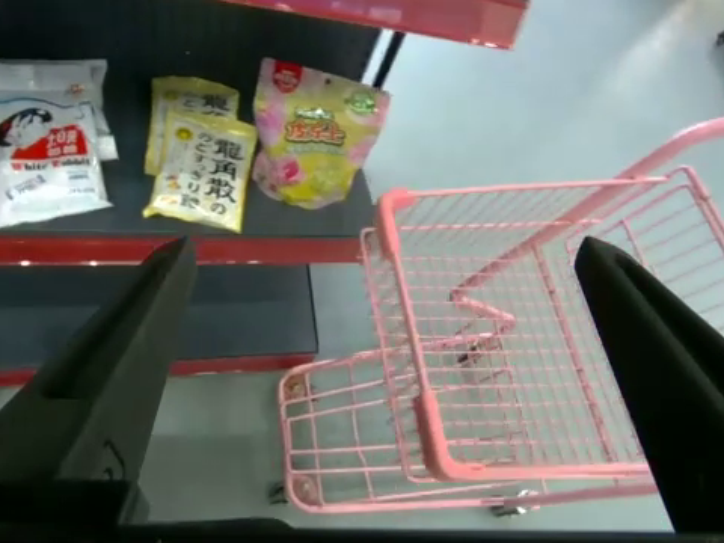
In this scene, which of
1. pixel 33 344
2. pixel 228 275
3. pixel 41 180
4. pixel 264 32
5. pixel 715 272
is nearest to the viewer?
pixel 41 180

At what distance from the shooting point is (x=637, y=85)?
6.999 feet

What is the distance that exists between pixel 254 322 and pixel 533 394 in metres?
0.695

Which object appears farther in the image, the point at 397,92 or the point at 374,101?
the point at 397,92

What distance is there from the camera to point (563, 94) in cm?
197.2

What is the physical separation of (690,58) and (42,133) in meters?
2.674

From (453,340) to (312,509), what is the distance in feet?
1.669

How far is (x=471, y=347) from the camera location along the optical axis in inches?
48.23

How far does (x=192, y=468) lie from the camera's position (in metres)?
0.987

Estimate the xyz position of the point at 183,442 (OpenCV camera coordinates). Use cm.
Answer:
(-36.3, 35.0, 99.9)

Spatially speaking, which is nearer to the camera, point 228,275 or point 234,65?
point 234,65

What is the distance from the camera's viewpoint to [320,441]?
3.457ft

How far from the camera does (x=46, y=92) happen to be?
0.646 meters

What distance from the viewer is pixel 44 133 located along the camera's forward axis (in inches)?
24.63

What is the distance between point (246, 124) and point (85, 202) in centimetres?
26.4

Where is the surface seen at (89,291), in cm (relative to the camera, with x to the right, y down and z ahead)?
(-54.2, 4.2, 97.4)

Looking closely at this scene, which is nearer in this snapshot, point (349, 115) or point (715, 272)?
point (349, 115)

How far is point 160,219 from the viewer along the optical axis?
2.197ft

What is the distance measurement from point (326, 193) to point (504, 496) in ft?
2.554

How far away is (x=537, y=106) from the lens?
6.222 ft

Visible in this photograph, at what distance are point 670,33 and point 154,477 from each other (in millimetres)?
2772

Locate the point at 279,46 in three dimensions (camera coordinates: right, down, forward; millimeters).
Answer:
(-127, -349, 769)

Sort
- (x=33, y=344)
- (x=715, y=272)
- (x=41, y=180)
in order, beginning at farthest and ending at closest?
(x=715, y=272)
(x=33, y=344)
(x=41, y=180)
